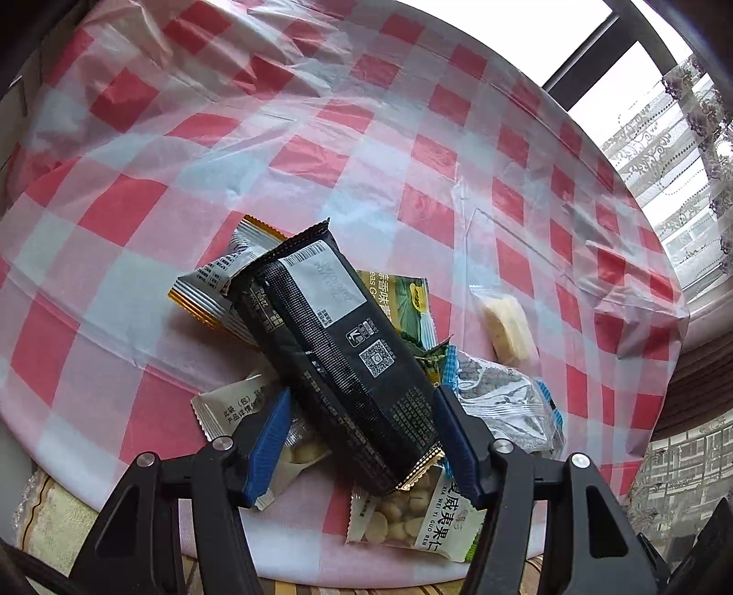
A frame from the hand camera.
<question>depth from camera for pixel (145, 405)</question>
<answer>10.6 cm.</answer>
<question>Out of pixel (301, 226) and pixel (571, 313), which one is the farther away?</question>
<answer>Pixel (571, 313).</answer>
<question>how far apart pixel (363, 76) and pixel (301, 226)</question>
<answer>26.8 cm.</answer>
<question>Give me the depth of pixel (363, 76).</question>
<answer>26.8 cm.</answer>
<question>Pixel (544, 276) is how far from the camera?</question>
<answer>28.3 cm.</answer>
<question>What depth does the camera see pixel (160, 435) at?</question>
<answer>10.4 cm.</answer>
<question>Give the depth of pixel (221, 470) relative to the camera.</question>
<answer>6.2 cm.</answer>
